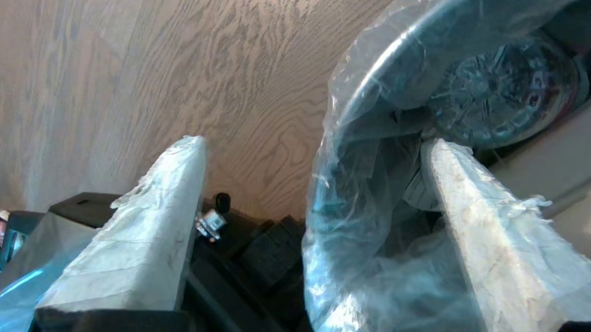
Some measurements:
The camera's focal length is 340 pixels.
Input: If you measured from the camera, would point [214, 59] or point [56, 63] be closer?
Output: Point [214, 59]
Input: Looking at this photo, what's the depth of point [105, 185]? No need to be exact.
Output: 71 cm
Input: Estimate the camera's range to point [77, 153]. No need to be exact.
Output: 73 cm
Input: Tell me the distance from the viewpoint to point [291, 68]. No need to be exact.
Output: 45 cm
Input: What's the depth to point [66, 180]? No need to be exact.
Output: 78 cm
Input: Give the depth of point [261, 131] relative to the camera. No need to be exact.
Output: 49 cm
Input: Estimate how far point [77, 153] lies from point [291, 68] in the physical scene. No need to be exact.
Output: 55 cm
